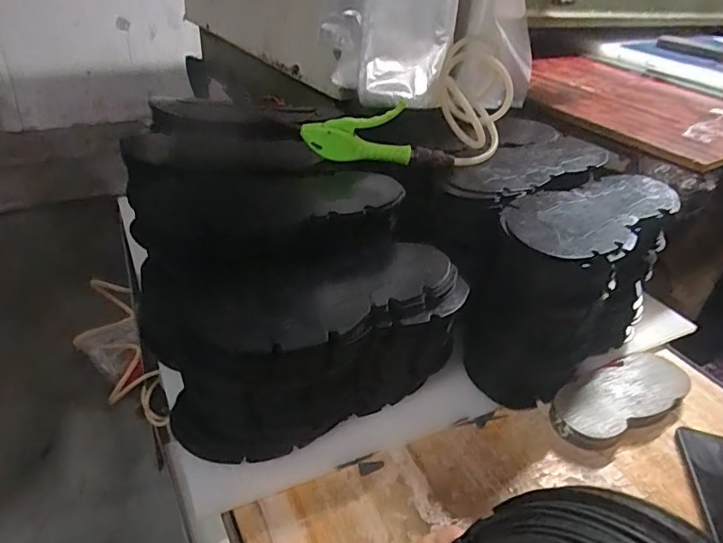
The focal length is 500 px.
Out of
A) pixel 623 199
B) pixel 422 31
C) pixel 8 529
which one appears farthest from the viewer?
pixel 8 529

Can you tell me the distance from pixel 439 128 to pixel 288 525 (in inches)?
20.46

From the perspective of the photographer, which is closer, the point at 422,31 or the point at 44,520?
the point at 422,31

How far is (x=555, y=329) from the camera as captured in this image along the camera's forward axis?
1.680 ft

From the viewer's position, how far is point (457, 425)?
544 mm

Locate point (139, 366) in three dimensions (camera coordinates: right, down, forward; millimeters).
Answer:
(-424, 181, 963)

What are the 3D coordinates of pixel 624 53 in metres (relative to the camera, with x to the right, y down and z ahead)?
(0.627, -0.518, 1.200)

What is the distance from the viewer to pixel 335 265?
1.638ft

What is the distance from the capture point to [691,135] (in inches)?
31.67

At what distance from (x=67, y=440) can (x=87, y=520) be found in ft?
0.780

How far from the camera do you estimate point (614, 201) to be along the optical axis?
57.4 cm

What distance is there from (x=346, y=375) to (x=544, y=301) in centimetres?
22.4

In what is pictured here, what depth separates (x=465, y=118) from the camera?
65.9 centimetres

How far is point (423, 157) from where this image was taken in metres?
0.600

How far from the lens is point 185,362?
0.530m

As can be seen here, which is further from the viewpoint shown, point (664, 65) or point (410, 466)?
point (664, 65)

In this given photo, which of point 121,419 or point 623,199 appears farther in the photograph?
point 121,419

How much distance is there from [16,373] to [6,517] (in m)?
0.389

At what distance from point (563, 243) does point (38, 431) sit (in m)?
1.389

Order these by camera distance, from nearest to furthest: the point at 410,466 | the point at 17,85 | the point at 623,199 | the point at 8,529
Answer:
the point at 410,466 < the point at 623,199 < the point at 8,529 < the point at 17,85

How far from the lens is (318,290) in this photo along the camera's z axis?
50.7 centimetres

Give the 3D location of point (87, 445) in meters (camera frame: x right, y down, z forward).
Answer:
(-0.696, 0.441, 1.281)

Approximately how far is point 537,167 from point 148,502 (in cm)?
110.2
